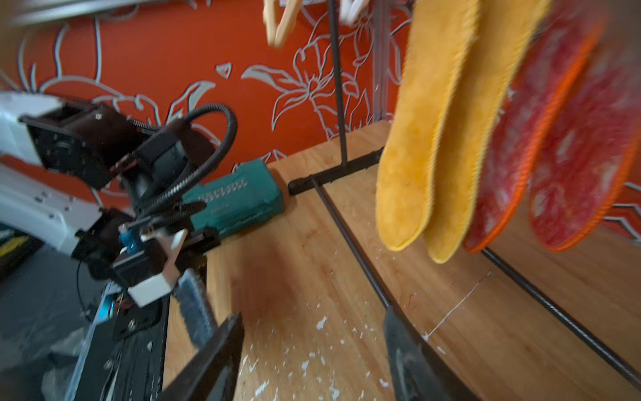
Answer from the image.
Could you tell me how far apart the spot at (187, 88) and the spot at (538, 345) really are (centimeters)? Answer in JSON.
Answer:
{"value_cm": 79.6}
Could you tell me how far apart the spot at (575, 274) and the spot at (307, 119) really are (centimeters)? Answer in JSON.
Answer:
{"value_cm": 68.1}
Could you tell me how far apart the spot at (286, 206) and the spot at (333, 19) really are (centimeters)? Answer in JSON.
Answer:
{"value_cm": 36.1}
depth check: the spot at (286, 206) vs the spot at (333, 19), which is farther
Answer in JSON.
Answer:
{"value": "spot at (286, 206)"}
